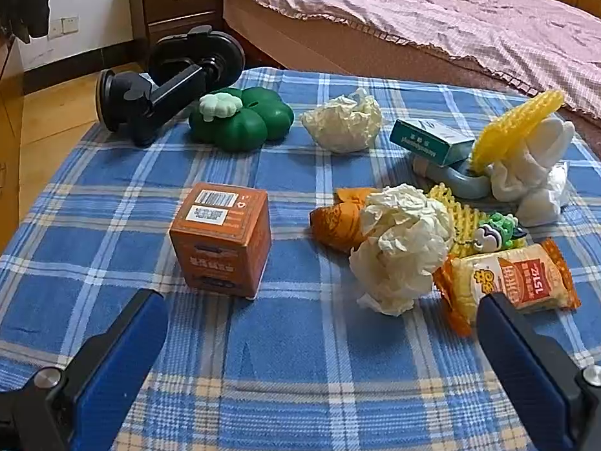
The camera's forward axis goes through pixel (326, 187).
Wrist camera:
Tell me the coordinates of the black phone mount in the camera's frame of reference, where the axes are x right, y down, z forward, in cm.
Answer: (-14.6, -8.3, 33.6)
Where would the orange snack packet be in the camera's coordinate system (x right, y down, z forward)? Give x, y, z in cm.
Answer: (11.0, 5.8, 20.9)
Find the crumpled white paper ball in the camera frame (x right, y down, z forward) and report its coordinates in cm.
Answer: (3.9, 3.1, 18.9)
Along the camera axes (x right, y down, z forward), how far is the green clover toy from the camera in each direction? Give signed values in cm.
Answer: (-7.1, -5.7, 33.4)
